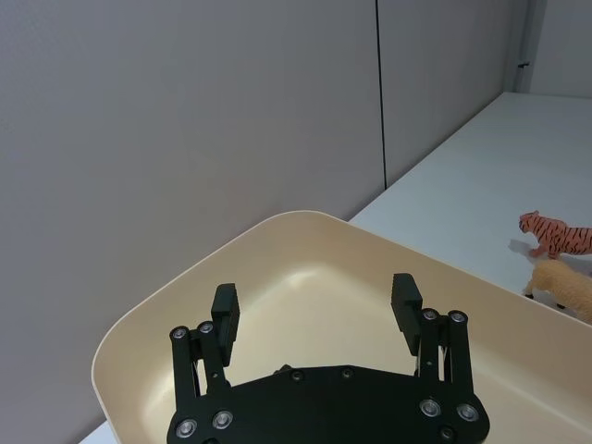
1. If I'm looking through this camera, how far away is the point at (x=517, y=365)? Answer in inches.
10.9
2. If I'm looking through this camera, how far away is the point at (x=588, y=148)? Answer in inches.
23.2
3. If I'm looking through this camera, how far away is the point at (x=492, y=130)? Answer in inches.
26.9
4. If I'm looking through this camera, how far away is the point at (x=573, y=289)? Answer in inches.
11.8
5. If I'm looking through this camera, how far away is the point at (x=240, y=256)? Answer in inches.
13.6
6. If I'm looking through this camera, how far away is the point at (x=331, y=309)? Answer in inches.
14.2
